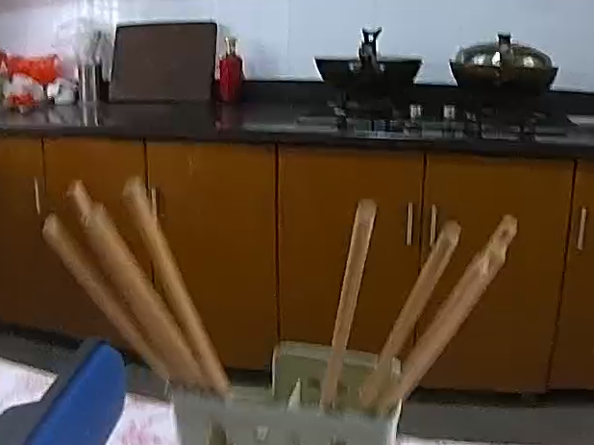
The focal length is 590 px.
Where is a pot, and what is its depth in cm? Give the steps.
Location: (486, 66)
Endpoints: (452, 60), (555, 65)
Size in pixels = √((555 - 452)² + (65 - 60)²) = 103 px
Actual size ≈ 29.6 cm
Depth = focal length · actual size / size in pixels = 590 · 29.6 / 103 = 169.6 cm
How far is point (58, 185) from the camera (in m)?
1.615
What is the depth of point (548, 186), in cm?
143.7
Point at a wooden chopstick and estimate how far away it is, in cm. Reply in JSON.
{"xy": [144, 349], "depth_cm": 29.8}
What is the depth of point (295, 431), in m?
0.304
